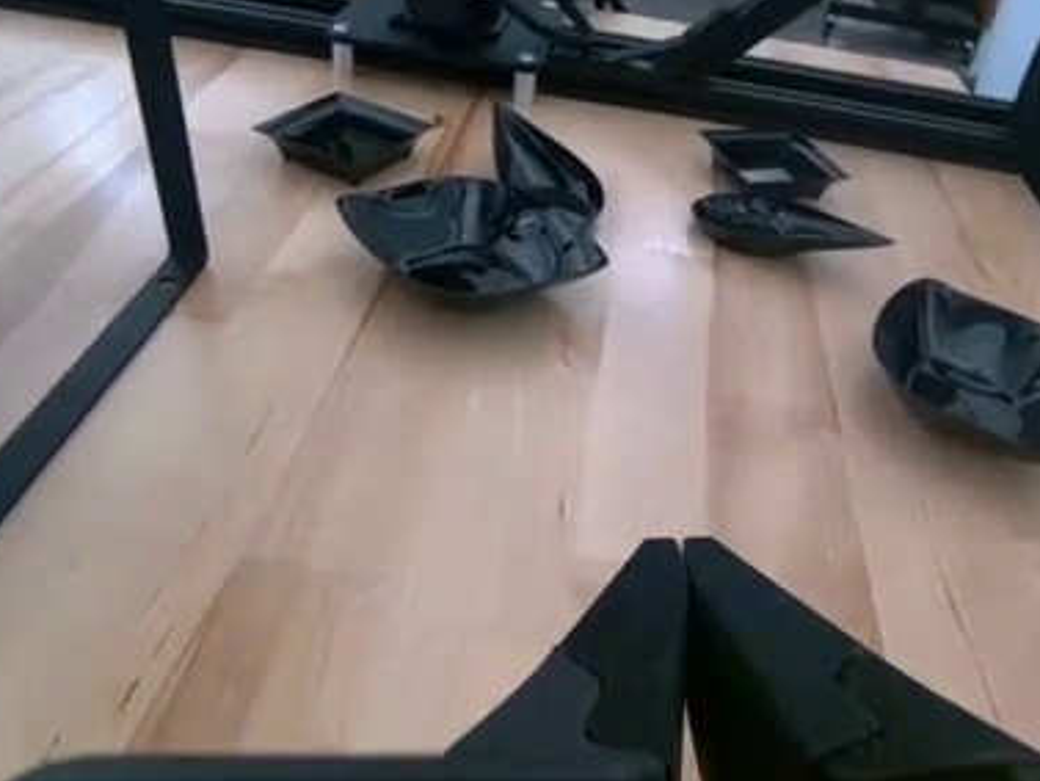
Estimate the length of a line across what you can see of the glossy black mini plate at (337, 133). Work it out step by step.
True span ≈ 6.6 cm
Opposite edges: (282, 116), (407, 158)
Apparent span = √((407 - 282)² + (158 - 116)²) = 132 px
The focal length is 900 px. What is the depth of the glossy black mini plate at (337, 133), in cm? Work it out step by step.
Distance from the camera = focal length × true span / apparent span = 900 × 6.6 / 132 = 45.0 cm
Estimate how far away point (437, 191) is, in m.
0.378
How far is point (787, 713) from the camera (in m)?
0.065
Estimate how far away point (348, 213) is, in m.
0.359
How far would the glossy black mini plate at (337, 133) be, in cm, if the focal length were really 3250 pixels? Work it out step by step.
Distance from the camera = focal length × true span / apparent span = 3250 × 6.6 / 132 = 162.5 cm
